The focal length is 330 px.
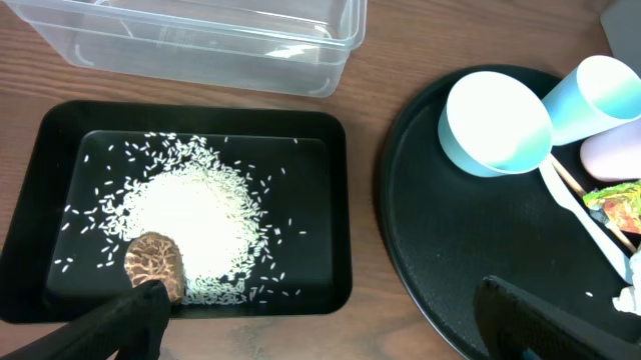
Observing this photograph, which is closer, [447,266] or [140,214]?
[140,214]

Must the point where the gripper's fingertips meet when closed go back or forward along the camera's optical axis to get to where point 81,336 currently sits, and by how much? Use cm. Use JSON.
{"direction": "back", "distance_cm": 3.2}

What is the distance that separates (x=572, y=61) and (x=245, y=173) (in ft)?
1.546

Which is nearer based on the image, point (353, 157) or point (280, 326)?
point (280, 326)

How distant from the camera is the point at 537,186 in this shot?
0.369 m

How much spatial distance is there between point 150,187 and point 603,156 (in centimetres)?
47.6

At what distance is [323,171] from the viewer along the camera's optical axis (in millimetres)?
341

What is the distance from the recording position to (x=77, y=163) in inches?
12.13

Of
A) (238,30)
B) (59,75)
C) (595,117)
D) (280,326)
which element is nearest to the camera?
(238,30)

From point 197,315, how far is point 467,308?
0.815 ft

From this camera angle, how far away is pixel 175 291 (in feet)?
0.884

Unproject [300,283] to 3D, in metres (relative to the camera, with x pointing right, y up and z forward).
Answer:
(-0.021, -0.095, 0.301)

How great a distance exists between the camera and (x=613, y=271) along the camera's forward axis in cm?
34.6

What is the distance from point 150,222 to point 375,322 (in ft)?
0.746

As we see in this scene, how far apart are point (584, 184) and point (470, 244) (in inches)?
6.70

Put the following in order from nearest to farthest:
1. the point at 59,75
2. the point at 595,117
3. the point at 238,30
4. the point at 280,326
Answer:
1. the point at 238,30
2. the point at 280,326
3. the point at 595,117
4. the point at 59,75

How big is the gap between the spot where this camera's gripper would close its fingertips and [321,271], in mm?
219

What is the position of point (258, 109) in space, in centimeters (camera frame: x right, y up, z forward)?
(-6.4, 7.1, 32.4)

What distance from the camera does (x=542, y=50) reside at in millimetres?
449

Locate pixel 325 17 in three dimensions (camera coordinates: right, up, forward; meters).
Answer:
(0.002, 0.203, 0.402)

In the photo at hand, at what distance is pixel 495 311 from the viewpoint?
8.5 centimetres

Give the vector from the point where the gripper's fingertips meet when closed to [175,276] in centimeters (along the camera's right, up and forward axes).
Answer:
(-12.3, -4.7, 17.6)

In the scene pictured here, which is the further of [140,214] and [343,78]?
[343,78]

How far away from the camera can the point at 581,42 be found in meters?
0.465

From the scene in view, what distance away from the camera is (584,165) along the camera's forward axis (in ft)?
1.242

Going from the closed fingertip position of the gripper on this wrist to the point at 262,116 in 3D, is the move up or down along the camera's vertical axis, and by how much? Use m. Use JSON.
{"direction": "up", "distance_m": 0.098}

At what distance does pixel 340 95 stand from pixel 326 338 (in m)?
0.257
